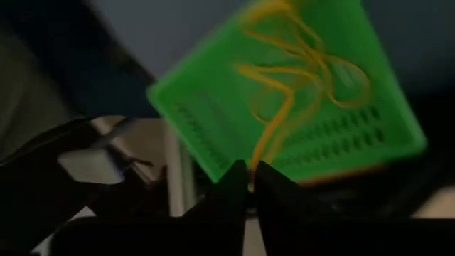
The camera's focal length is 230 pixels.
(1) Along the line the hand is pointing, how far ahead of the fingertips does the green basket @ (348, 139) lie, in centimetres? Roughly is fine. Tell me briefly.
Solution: 5cm in the pointing direction.
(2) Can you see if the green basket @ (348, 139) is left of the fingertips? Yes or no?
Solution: no
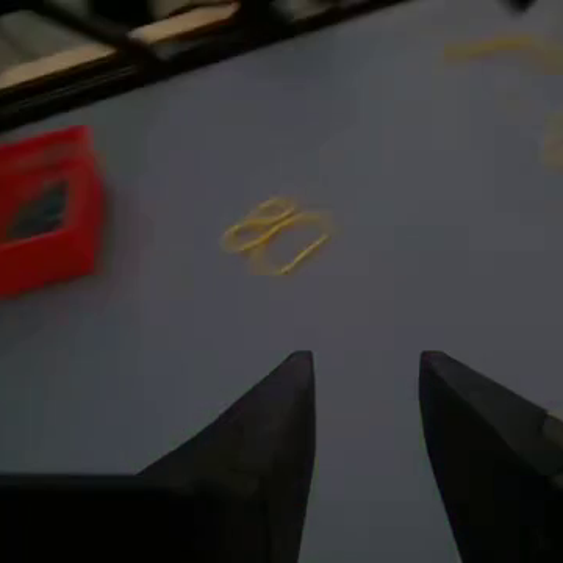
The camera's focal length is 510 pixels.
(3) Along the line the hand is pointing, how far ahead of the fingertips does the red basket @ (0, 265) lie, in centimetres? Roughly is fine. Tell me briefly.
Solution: 26cm in the pointing direction.
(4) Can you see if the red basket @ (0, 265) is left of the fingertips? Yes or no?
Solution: yes
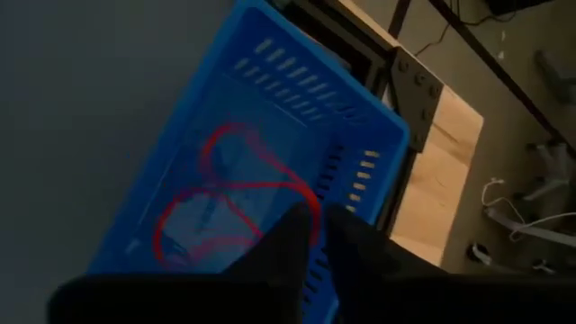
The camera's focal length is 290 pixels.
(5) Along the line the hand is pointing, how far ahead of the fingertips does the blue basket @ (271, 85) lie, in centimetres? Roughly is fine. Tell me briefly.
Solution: 8cm in the pointing direction.
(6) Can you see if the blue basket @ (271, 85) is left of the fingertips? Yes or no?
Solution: yes
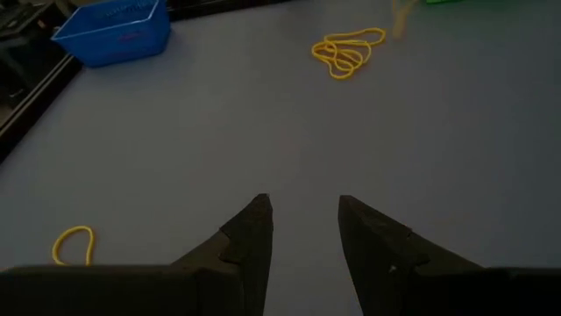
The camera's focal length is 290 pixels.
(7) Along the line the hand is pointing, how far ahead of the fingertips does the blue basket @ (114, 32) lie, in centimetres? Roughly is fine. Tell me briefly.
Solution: 34cm in the pointing direction.
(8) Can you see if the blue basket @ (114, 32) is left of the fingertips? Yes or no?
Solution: yes
